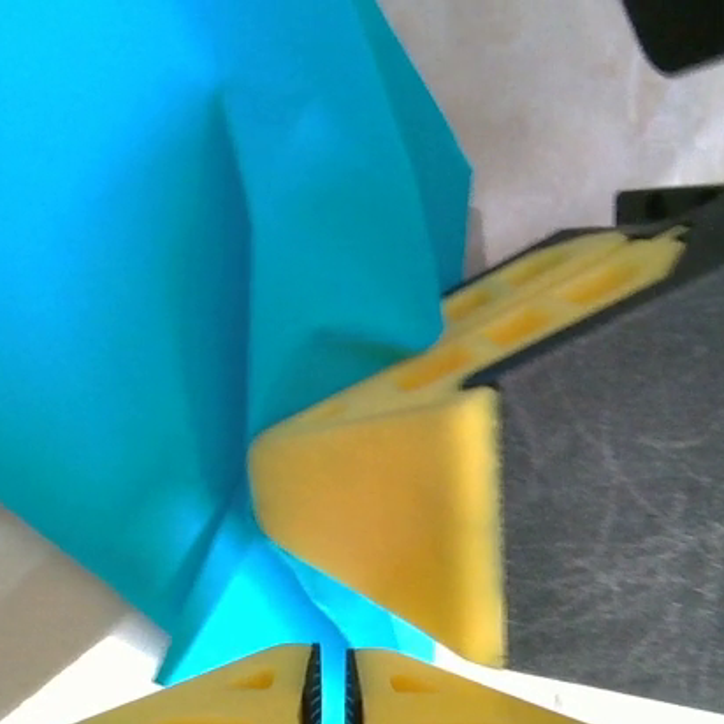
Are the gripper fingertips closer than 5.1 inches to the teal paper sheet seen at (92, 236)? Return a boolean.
true
